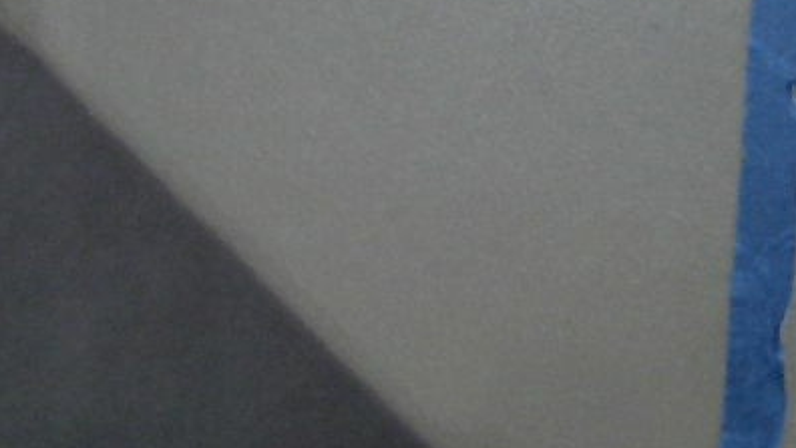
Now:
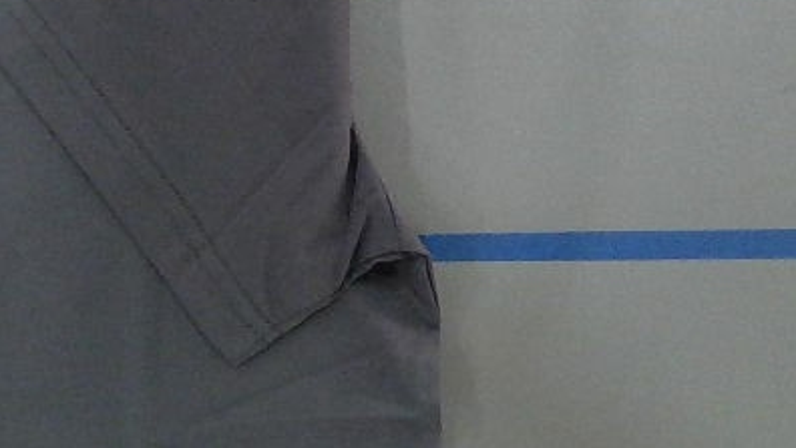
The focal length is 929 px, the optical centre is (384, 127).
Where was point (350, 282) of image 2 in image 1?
out of view
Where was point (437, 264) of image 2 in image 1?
out of view
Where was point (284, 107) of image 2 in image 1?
out of view
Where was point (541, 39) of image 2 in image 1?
out of view
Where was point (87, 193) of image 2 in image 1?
out of view
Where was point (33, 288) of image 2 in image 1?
out of view
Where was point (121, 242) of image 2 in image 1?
out of view
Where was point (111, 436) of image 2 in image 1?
out of view
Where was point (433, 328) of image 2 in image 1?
out of view
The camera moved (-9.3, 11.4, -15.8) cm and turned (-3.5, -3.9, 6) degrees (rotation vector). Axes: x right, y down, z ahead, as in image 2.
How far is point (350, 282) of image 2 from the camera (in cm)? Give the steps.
In image 1: out of view, so can't triangulate
Estimated depth ≈ 31.8 cm
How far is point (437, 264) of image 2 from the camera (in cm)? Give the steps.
In image 1: out of view, so can't triangulate
Estimated depth ≈ 32.1 cm
